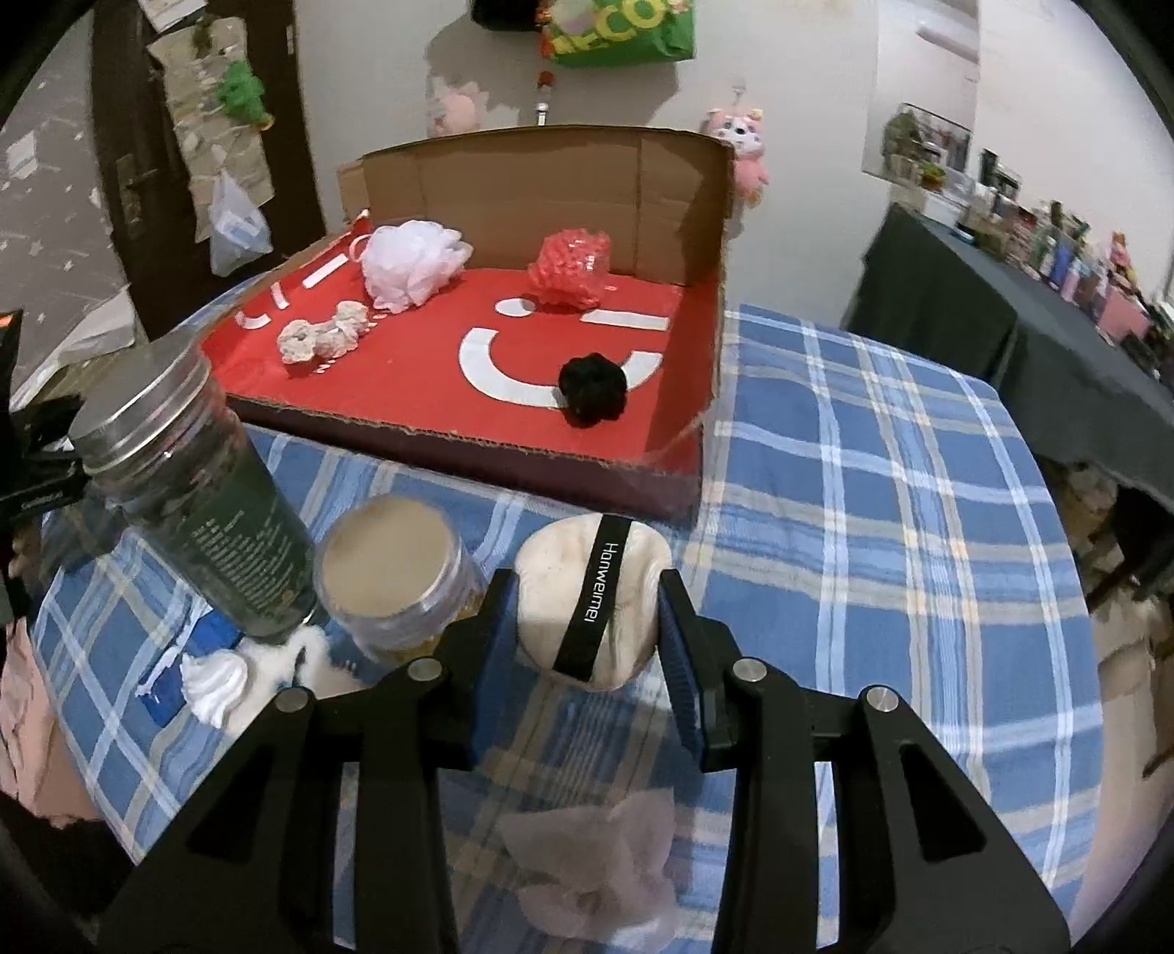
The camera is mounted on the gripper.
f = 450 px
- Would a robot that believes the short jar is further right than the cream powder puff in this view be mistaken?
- yes
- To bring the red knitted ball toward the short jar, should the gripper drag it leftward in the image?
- yes
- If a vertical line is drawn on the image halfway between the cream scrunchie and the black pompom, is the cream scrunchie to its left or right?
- left
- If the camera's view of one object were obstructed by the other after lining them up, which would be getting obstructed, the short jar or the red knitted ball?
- the red knitted ball
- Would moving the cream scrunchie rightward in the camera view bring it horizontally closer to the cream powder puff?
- yes
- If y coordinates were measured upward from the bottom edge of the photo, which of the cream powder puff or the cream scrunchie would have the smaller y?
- the cream powder puff
